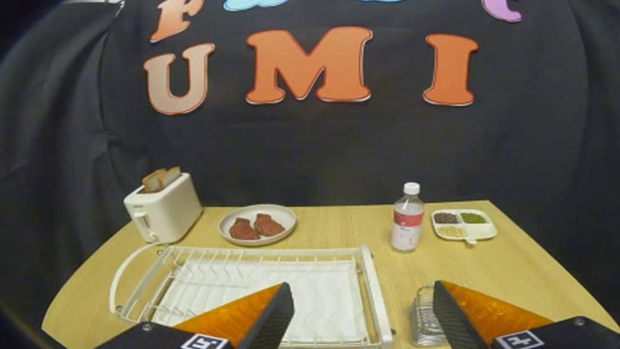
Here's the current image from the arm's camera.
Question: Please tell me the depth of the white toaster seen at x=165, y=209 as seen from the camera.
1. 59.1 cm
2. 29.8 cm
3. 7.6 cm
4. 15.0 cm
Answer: 1

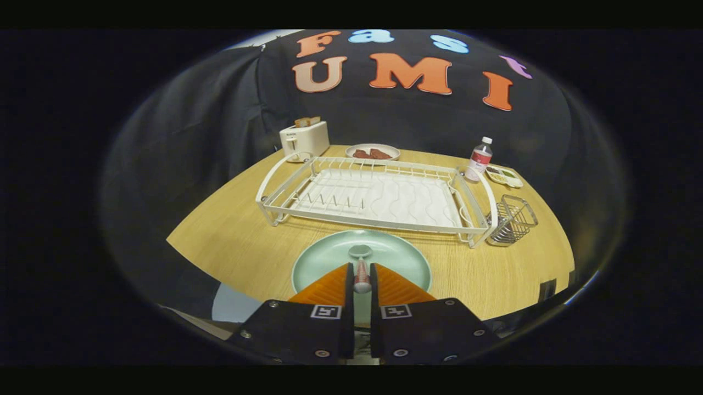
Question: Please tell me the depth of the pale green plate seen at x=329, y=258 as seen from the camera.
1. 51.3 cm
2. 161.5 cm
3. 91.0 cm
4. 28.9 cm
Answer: 4

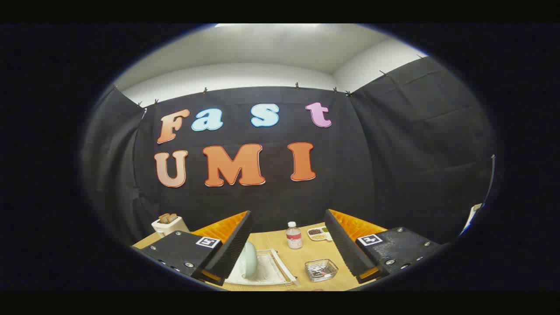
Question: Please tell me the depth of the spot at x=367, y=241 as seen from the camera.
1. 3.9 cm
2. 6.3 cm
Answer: 2

